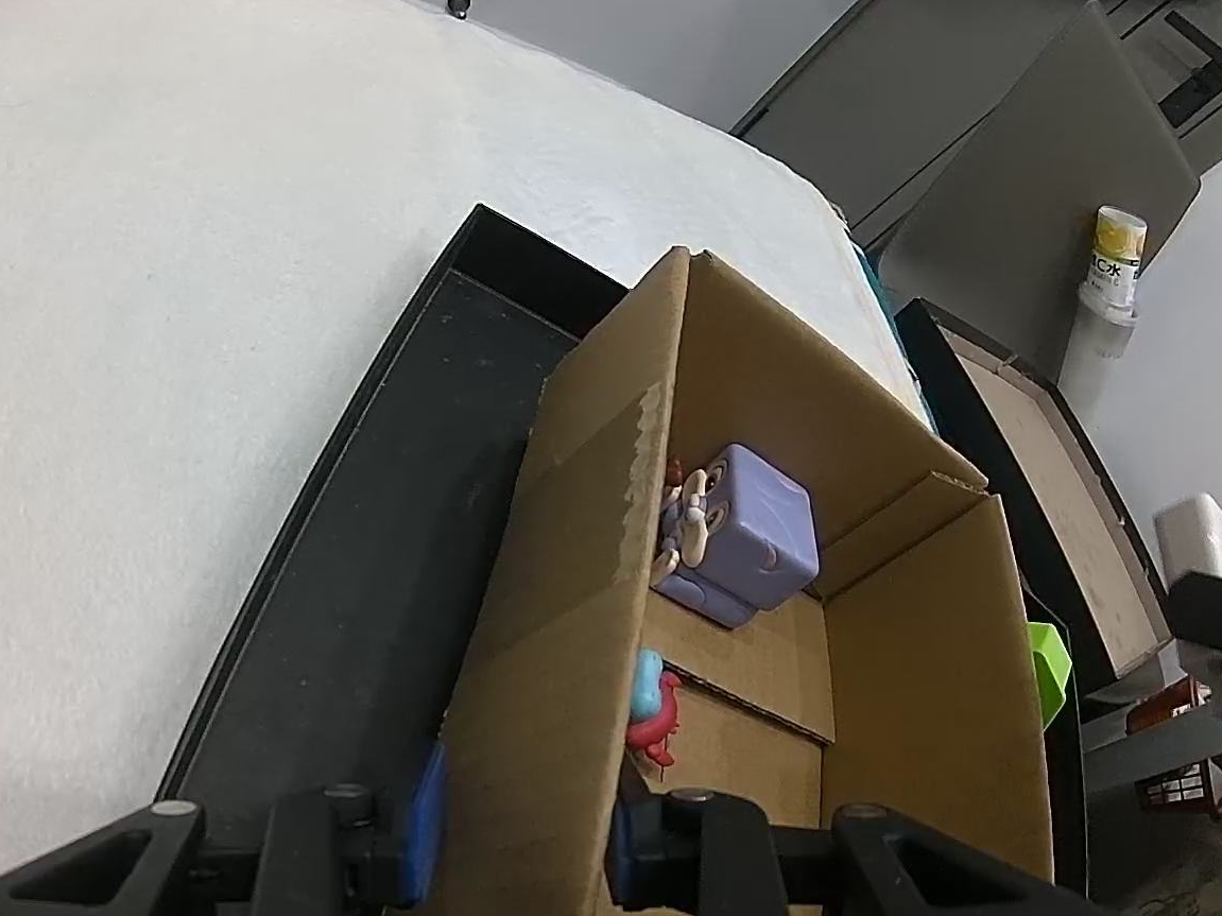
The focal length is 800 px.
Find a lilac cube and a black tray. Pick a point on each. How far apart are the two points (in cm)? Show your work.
Lilac cube: at (762, 549), depth ≈ 24.8 cm
Black tray: at (331, 678), depth ≈ 21.0 cm
Offset in the image plane ≈ 13.4 cm
Depth offset = 24.8 - 21.0 = 3.8 cm
Total distance = √(offset in the image plane² + depth offset²) = √(13.4² + 3.8²) = 13.9 cm
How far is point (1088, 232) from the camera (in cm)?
65.9
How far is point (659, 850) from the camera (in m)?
0.103
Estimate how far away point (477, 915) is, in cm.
12.8
